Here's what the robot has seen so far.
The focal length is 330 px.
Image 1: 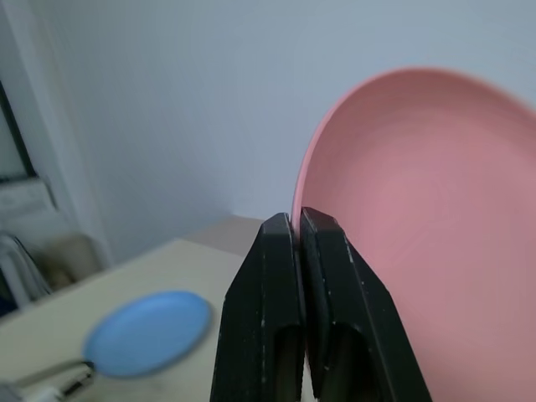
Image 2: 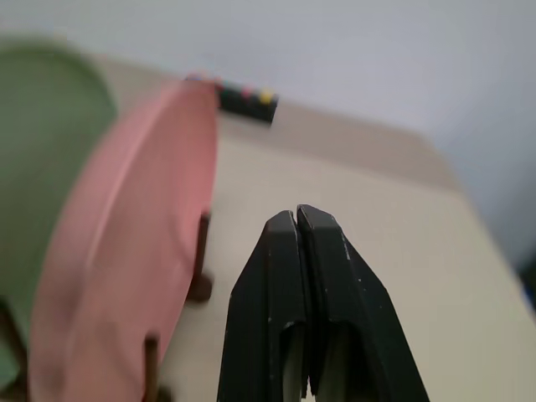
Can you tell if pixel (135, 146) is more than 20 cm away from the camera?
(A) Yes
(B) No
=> B
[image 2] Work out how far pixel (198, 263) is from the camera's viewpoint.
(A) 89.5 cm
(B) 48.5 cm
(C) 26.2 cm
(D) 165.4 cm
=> C
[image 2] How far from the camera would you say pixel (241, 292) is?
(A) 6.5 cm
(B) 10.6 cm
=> A
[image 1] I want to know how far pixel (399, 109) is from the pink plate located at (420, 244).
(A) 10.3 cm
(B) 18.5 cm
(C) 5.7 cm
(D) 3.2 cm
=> C
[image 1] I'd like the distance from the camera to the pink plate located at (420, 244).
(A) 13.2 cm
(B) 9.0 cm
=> A
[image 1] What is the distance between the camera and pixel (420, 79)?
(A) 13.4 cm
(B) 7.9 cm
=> A
